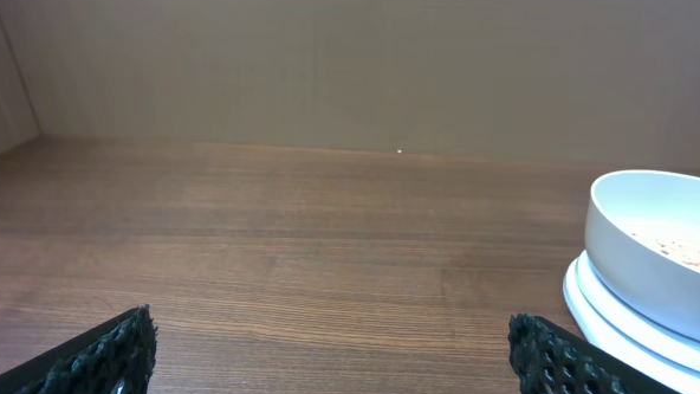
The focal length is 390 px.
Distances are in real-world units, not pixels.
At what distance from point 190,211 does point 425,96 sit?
0.366m

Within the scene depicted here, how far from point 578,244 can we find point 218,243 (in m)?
0.390

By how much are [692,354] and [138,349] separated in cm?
33.6

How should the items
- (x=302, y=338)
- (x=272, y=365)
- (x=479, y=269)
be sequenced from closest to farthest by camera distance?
(x=272, y=365)
(x=302, y=338)
(x=479, y=269)

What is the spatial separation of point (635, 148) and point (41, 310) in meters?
0.785

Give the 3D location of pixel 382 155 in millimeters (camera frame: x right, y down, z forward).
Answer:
(51, -65, 606)

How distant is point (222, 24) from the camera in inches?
20.96

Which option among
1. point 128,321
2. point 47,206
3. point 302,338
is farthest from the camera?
point 47,206

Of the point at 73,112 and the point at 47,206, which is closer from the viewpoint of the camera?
the point at 47,206

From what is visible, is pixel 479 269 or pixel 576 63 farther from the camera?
pixel 576 63

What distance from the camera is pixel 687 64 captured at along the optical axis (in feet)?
1.782

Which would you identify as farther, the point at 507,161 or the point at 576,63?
the point at 507,161

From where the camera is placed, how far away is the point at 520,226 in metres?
0.452

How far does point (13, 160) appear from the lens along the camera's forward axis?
53.3 cm

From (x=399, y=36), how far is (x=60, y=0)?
1.554ft

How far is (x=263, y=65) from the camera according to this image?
0.560 m

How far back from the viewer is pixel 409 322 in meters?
0.318

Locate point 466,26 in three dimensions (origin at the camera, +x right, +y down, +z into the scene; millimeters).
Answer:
(159, -233, 525)

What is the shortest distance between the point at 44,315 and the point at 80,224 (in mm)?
134

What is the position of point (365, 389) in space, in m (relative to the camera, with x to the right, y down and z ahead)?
(0.011, 0.133, 0.264)

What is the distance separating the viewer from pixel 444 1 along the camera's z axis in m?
0.509

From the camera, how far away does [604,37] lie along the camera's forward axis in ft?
1.729

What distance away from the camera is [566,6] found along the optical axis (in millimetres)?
508
